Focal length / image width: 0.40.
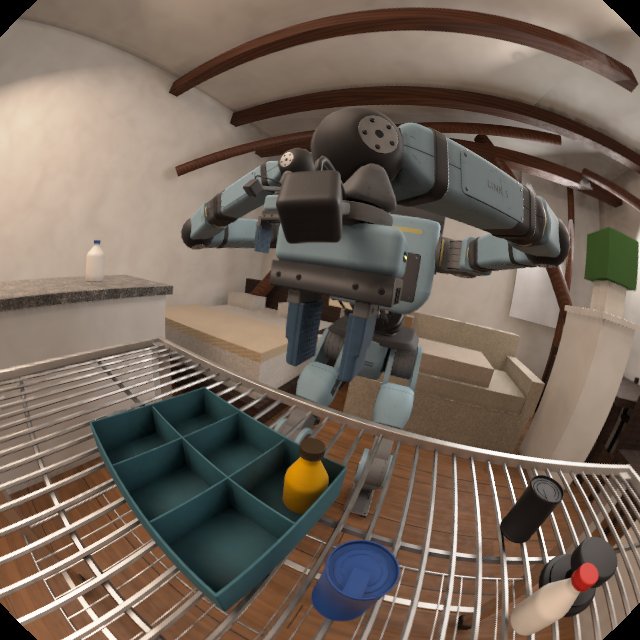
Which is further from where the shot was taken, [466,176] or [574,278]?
[574,278]

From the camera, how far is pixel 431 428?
1.741m

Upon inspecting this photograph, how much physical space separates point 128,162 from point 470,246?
284.2 cm

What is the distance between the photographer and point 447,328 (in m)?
2.317

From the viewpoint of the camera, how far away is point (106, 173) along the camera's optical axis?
1.512 meters

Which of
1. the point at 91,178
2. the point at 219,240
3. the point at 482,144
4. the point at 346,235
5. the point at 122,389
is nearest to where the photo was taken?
the point at 346,235

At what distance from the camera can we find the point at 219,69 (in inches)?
56.56

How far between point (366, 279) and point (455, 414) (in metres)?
1.931

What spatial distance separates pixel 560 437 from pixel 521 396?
48.1 centimetres

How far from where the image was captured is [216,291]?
10.976 feet

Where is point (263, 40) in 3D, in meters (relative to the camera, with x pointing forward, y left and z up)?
(1.153, 0.458, 2.267)

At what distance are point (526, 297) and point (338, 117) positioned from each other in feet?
11.744

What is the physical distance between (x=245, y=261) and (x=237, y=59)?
282.4 centimetres

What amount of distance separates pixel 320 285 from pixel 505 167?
3.193 m

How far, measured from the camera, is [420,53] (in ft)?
3.968

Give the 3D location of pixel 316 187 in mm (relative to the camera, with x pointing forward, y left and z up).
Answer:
(87, 1, 49)

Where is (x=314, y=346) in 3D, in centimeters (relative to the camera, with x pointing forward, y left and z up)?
(23.1, 0.5, -2.4)

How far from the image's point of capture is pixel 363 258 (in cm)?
16.4

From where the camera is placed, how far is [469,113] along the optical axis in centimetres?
183.3

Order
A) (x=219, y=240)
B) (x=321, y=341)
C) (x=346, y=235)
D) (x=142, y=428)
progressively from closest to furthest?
(x=346, y=235) < (x=142, y=428) < (x=219, y=240) < (x=321, y=341)

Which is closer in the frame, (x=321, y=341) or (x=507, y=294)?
(x=321, y=341)

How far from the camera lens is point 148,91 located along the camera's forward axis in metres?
1.455

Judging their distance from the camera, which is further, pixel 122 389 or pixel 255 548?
pixel 122 389
